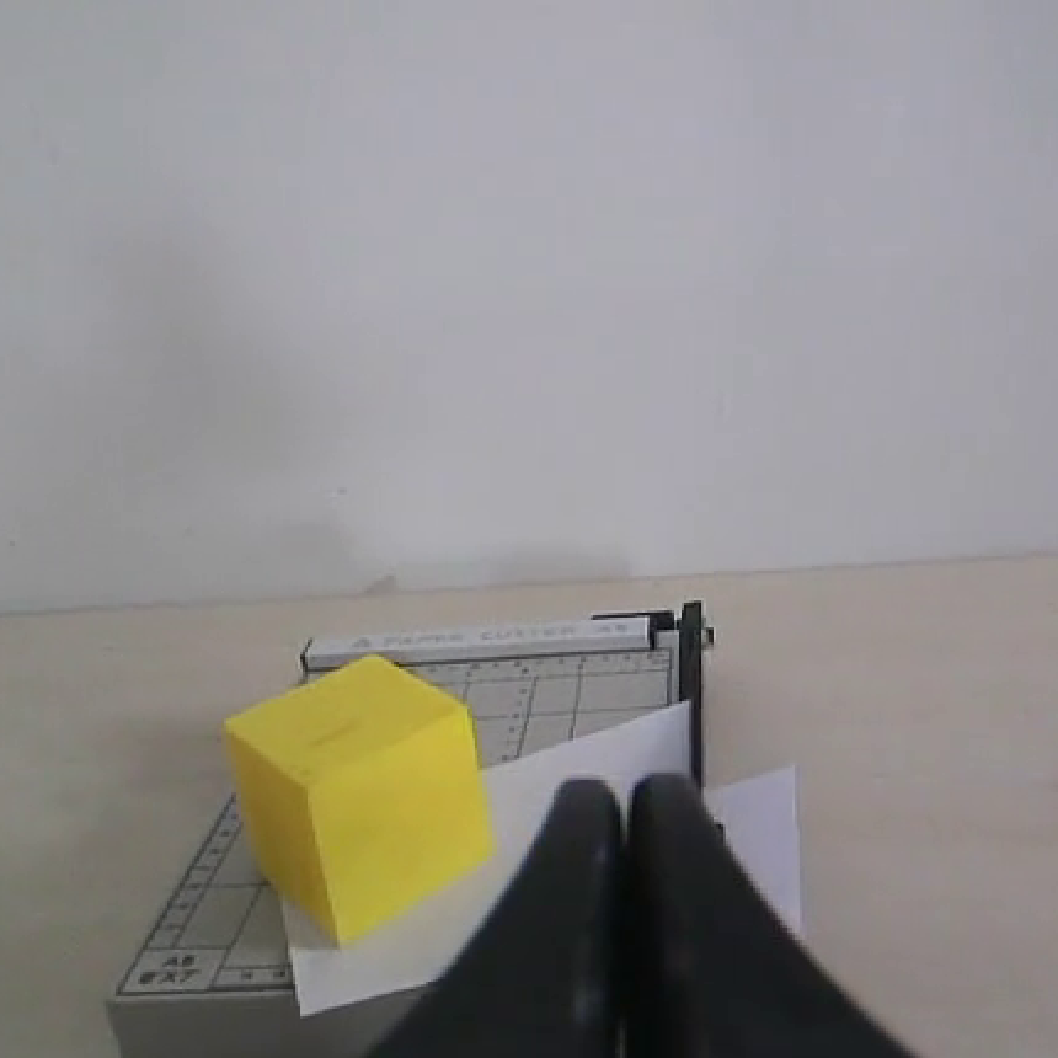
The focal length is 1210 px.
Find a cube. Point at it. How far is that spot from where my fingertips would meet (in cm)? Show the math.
Where the fingertips would meet: pixel (624, 861), depth ≈ 12.0 cm
Cube: pixel (357, 793), depth ≈ 37.8 cm
Forward = object depth - fingertip depth = 37.8 - 12.0 = 25.8 cm
Right of the fingertips ≈ -8.4 cm
Down from the fingertips ≈ 4.7 cm
Total distance = √(forward² + right² + down²) = √(25.8² + (-8.4)² + 4.7²) = 27.5 cm
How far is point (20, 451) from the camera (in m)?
0.71
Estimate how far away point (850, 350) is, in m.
0.64
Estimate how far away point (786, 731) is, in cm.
54.4
